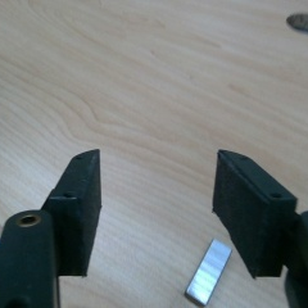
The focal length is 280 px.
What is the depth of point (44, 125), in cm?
23.6
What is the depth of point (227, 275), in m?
0.16
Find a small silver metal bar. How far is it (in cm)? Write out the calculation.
Pixel: (209, 271)
Endpoints: (198, 266), (219, 277)
Size in the image = √((219 − 198)² + (277 − 266)²) = 24 px
Physical size ≈ 1.3 cm
Distance from the camera = focal length × physical size ÷ size in the image = 280 × 1.3 ÷ 24 = 15.2 cm
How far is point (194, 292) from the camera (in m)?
0.15
